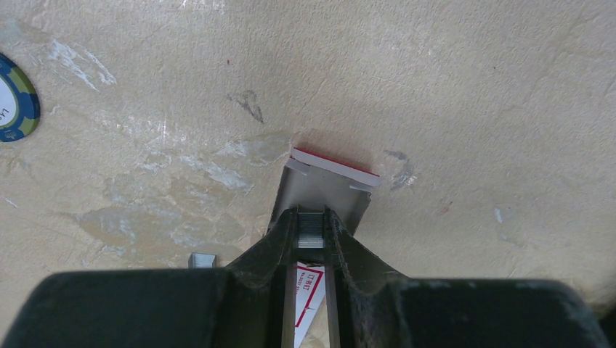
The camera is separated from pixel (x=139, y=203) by 6 inches.
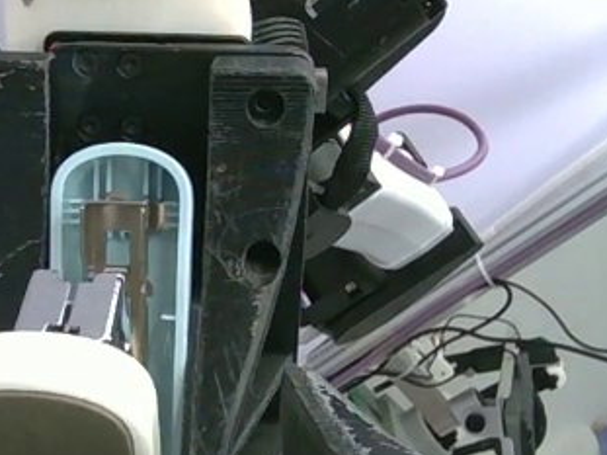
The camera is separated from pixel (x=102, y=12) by 8 inches.
